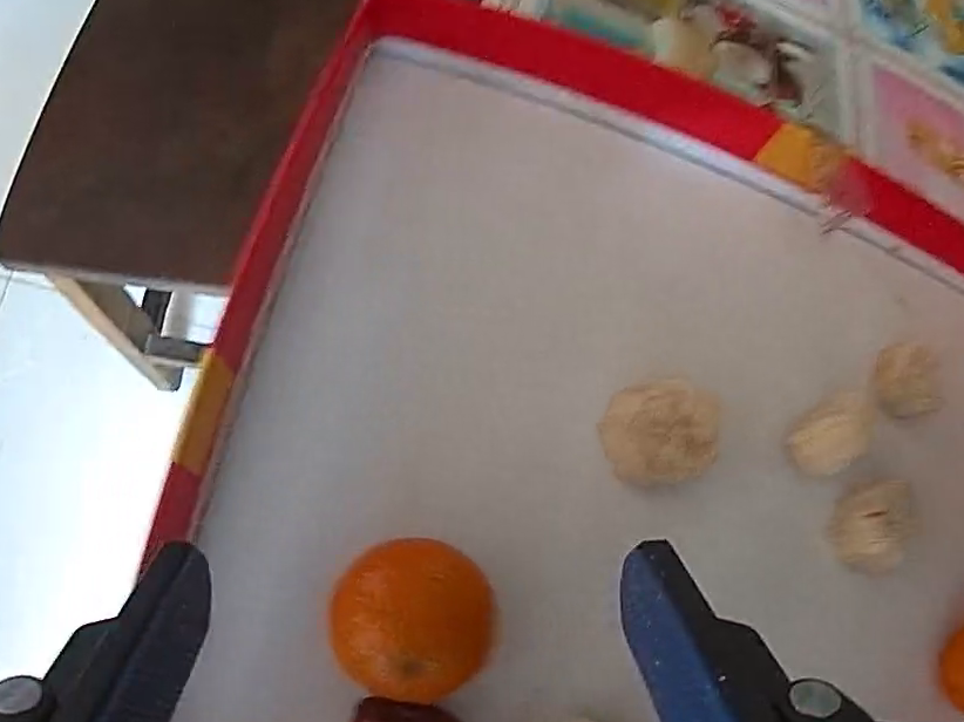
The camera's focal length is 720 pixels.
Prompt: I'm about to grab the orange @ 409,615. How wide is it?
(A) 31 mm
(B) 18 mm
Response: A

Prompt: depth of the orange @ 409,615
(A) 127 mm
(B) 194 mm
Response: A

